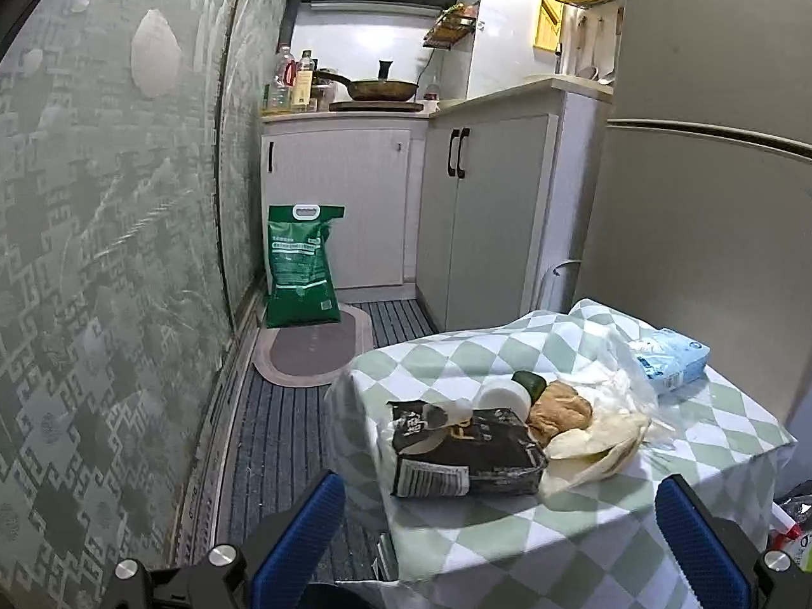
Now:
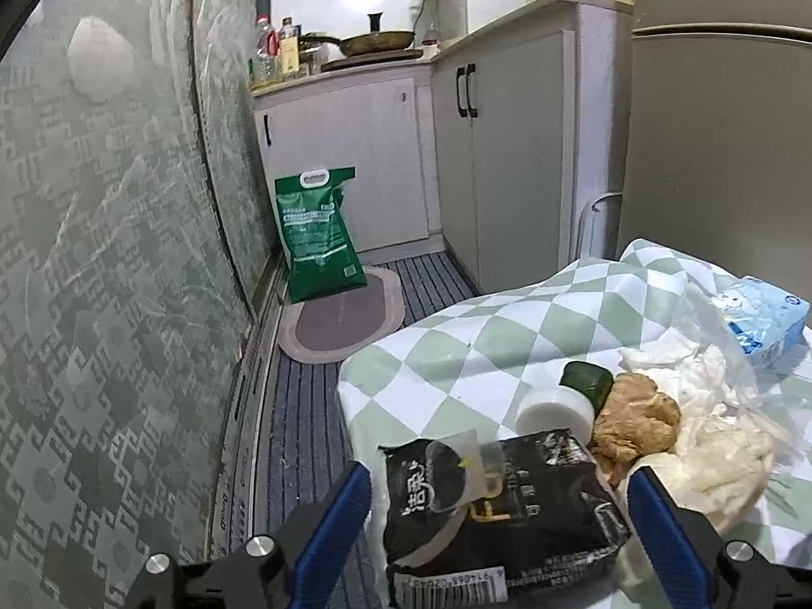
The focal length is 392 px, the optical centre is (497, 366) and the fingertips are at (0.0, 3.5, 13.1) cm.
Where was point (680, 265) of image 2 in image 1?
[612, 319]
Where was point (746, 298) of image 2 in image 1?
[657, 343]
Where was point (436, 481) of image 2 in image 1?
[429, 417]
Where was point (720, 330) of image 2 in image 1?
[631, 362]
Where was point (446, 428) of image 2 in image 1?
[432, 400]
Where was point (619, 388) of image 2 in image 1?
[550, 389]
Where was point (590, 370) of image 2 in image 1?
[531, 376]
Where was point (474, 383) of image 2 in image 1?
[449, 382]
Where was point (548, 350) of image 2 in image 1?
[503, 367]
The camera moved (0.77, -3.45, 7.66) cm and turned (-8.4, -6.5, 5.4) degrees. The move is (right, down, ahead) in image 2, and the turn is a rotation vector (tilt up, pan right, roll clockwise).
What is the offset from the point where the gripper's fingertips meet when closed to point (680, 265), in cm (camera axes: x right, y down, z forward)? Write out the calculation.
In image 1: (612, 319)
Lens distortion: too large to triangulate
Estimated depth ≈ 25.9 cm
Right of the camera ≈ 13.5 cm
Down from the camera ≈ -7.4 cm
Offset = (right, down, depth) − fingertips = (13.5, -7.4, 25.9) − (0.0, 3.5, 13.1) = (13.5, -10.9, 12.8) cm
Would closing now pinch that exact spot? no
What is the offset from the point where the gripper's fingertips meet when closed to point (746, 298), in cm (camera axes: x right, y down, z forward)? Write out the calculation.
In image 1: (657, 343)
Lens distortion: too large to triangulate
Estimated depth ≈ 20.2 cm
Right of the camera ≈ 15.3 cm
Down from the camera ≈ -4.1 cm
Offset = (right, down, depth) − fingertips = (15.3, -4.1, 20.2) − (0.0, 3.5, 13.1) = (15.3, -7.6, 7.1) cm
Would closing now pinch that exact spot? no
